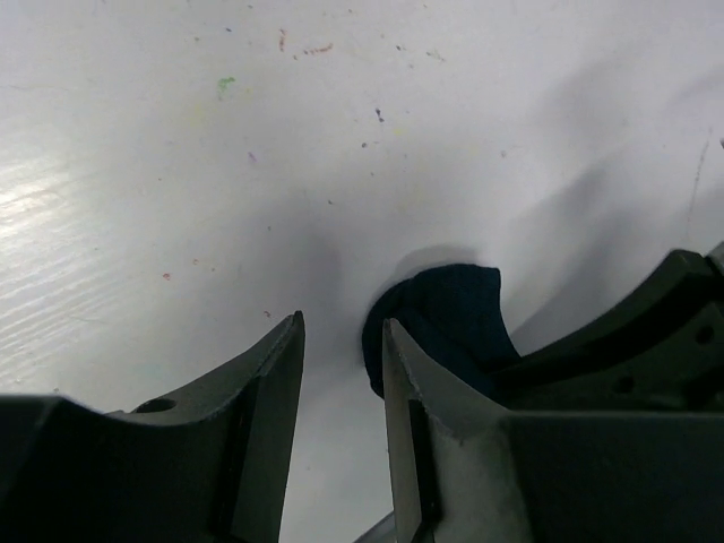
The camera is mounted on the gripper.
Q: What's the length of the vector from the spot at <194, 292> to the spot at <79, 86>? Measure in centimeters.
A: About 8.4cm
Q: What's the length of the vector from the spot at <36, 369> to the spot at <498, 60>? Measure in centimeters.
A: About 25.0cm
Q: What's the length of the vector from the spot at <474, 79> to the spot at <629, 51>? Measure in centimeters.
A: About 12.2cm
Q: Would you say the spot at <629, 51> is behind the spot at <329, 308>, depth-wise, from the camera's view? Reply YES or NO.
A: YES
Q: Does the spot at <194, 292> appear deeper in the image than the spot at <498, 60>? Reply YES or NO.
A: NO
Q: How far does the camera sit from the spot at <79, 86>? Measure in centimeters.
A: About 15.6cm
Q: Which of the spot at <474, 79> or the spot at <36, 369> is the shorter distance from the camera?
A: The spot at <36, 369>
